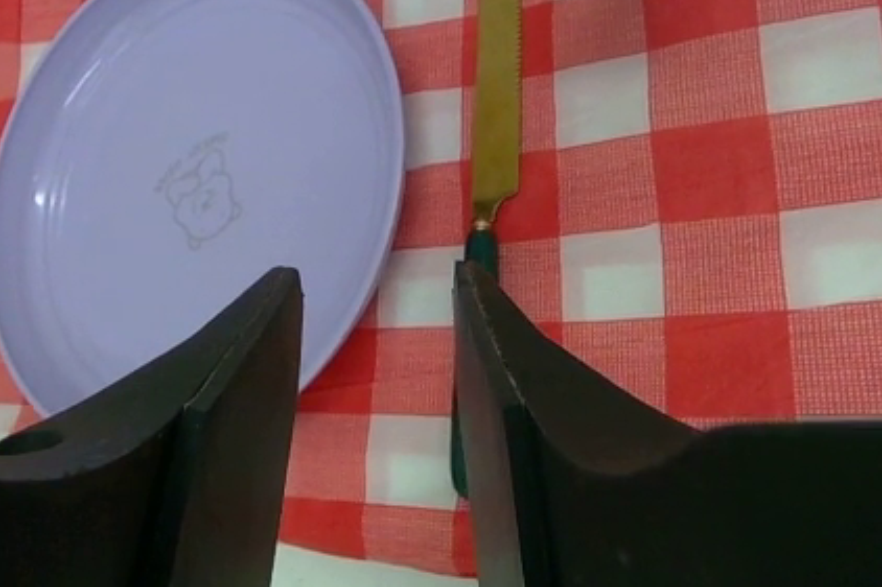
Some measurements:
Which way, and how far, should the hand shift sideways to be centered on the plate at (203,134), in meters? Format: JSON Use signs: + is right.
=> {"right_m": -0.075}
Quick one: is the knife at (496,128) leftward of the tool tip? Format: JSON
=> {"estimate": false}
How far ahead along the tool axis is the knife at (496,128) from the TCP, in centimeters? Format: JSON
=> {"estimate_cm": 10.9}
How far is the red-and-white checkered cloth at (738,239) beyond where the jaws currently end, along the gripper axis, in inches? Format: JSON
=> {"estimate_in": 2.1}
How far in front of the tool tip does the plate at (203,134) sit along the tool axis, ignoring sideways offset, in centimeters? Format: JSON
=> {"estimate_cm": 14.6}
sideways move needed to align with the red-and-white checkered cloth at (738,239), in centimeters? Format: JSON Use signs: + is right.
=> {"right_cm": 10.0}
